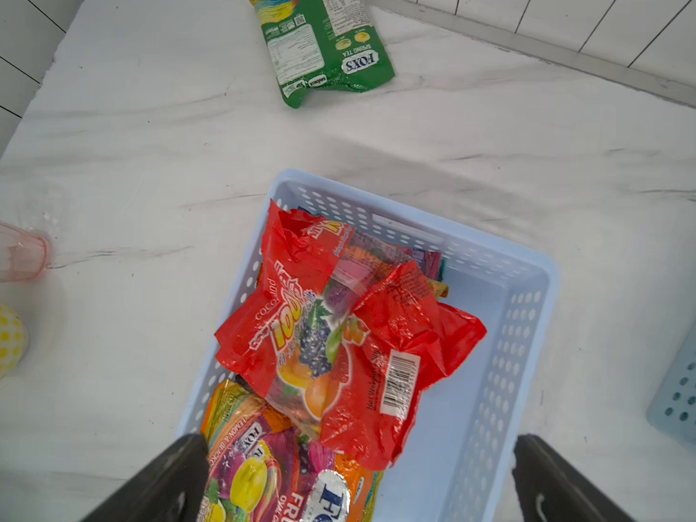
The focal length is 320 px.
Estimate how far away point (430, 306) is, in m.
0.236
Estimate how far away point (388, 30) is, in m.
0.388
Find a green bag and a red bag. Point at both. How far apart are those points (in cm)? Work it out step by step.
Green bag: at (324, 44), depth ≈ 37.4 cm
Red bag: at (330, 370), depth ≈ 22.3 cm
Offset in the image plane ≈ 31.4 cm
Depth offset = 37.4 - 22.3 = 15.1 cm
Total distance = √(offset in the image plane² + depth offset²) = √(31.4² + 15.1²) = 34.8 cm
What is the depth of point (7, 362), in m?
0.341
